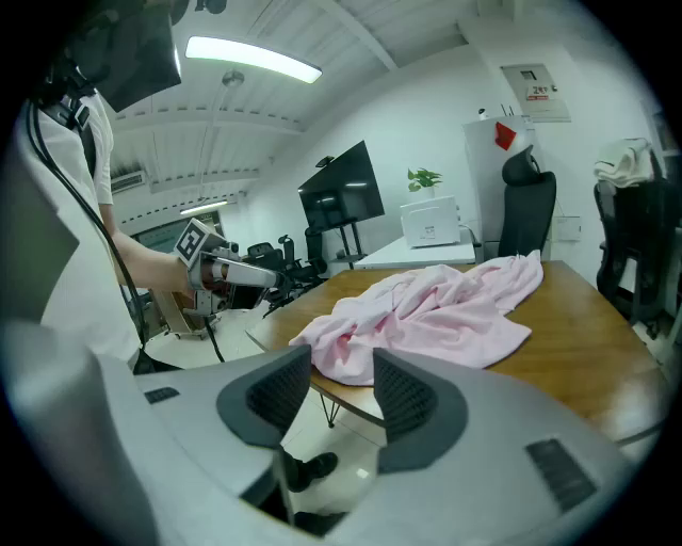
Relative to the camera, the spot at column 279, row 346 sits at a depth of 0.38 meters.
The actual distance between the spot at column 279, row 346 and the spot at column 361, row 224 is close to 1.97 meters.
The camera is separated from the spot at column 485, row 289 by 0.29 meters.
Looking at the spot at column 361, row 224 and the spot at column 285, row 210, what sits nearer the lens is the spot at column 361, row 224.
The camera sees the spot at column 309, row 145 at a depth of 2.18 meters.
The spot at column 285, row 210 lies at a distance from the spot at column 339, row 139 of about 1.79 meters.
